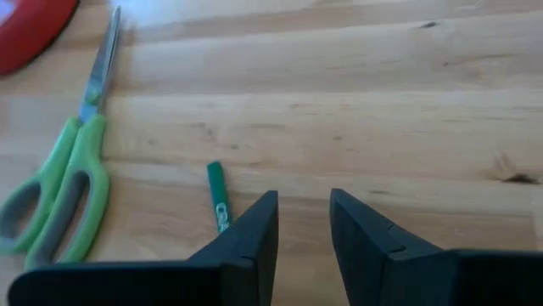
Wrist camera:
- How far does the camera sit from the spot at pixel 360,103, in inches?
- 5.9 inches
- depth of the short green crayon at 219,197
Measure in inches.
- 5.7 inches
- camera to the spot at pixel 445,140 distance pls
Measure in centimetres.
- 13.3 centimetres
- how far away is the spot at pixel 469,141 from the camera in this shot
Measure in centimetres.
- 13.0 centimetres
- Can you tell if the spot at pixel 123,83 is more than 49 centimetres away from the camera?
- no
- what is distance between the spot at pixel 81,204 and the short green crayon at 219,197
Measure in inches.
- 3.8 inches
